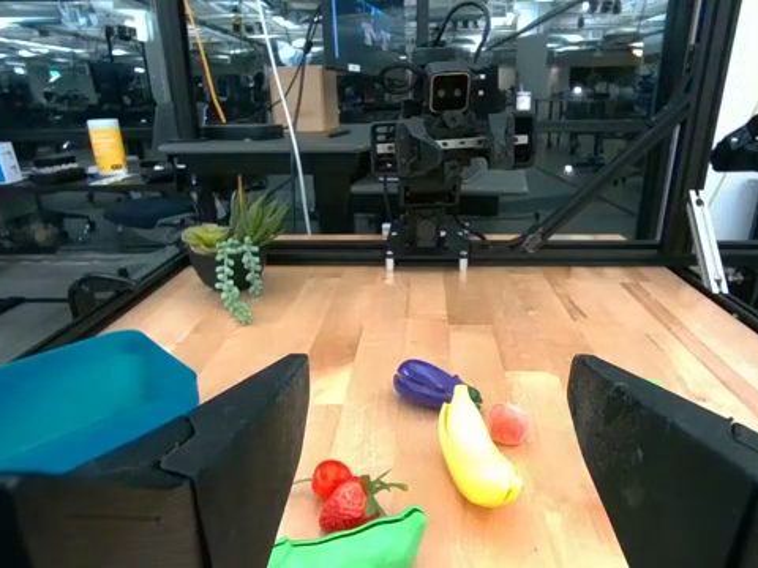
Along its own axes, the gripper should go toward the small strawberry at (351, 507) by 3.6 centimeters to the left and 15.6 centimeters down.
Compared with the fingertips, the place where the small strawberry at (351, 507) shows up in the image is lower.
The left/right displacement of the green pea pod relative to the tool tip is 1.9 centimeters to the left.
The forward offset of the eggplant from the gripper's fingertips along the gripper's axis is 25.8 centimeters.
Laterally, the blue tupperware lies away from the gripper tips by 27.1 centimeters to the left.
